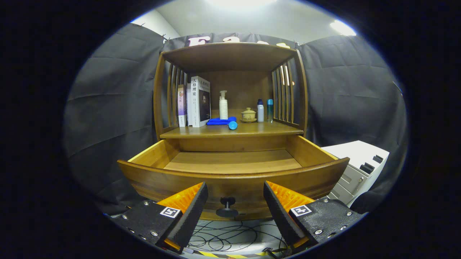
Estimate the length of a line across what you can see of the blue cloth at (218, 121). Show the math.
True size ~ 14.4 cm
Opposite edges: (207, 122), (236, 120)
Size in pixels = sqrt((236 - 207)**2 + (122 - 120)**2) = 29 px
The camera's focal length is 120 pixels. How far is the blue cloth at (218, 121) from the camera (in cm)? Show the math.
Depth = focal length * true size / size in pixels = 120 * 14.4 / 29 = 59.6 cm
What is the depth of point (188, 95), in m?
0.513
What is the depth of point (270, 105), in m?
0.605
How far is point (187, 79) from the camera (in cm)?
61.4
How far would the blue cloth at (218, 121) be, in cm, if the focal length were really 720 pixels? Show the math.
Depth = focal length * true size / size in pixels = 720 * 14.4 / 29 = 357.5 cm
